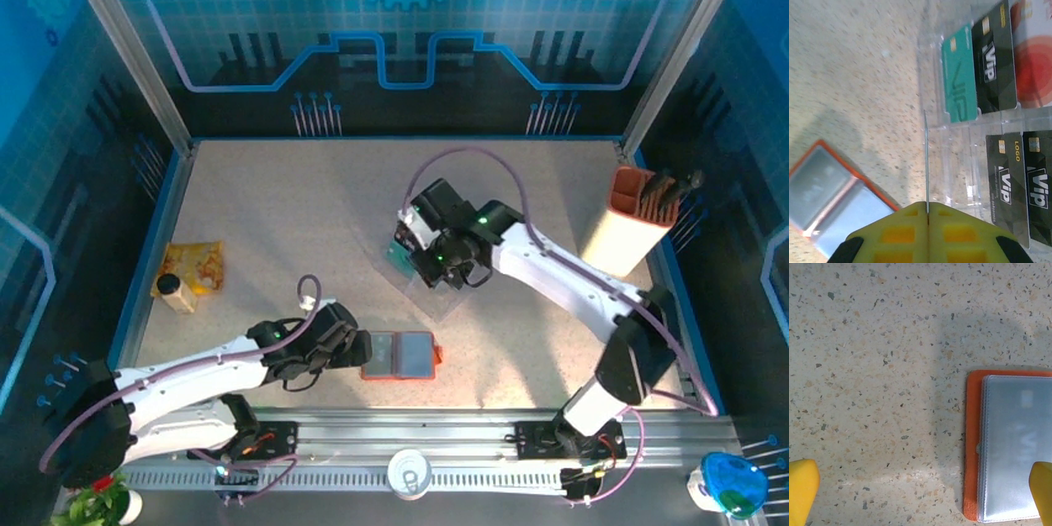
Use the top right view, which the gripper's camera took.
sensor-to-red-and-white card @ 1040,55 distance: 15.6 centimeters
estimated depth of the black card @ 996,60: 17.3 centimeters
the surface at 925,206 depth from viewpoint: 8.4 centimeters
depth reading for the teal card @ 957,82: 20.4 centimeters
